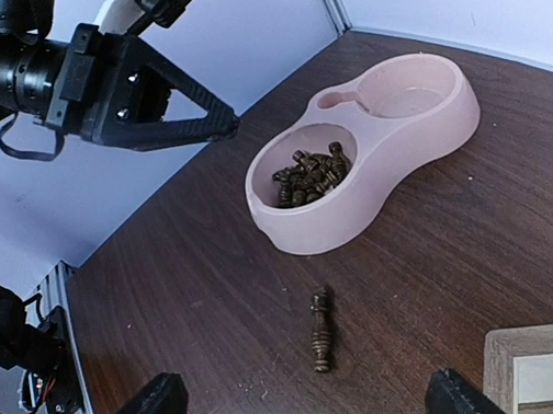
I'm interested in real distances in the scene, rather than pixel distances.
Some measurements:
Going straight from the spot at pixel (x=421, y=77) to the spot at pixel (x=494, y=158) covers 15.2 cm.
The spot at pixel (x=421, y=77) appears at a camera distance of 42.7 cm.
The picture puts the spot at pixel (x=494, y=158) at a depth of 33.6 cm.
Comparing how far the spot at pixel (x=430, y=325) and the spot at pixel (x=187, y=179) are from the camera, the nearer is the spot at pixel (x=430, y=325).
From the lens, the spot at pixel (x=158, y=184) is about 66.1 cm away.
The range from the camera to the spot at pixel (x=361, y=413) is 25.4 cm.
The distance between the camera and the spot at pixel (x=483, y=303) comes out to 26.0 cm.
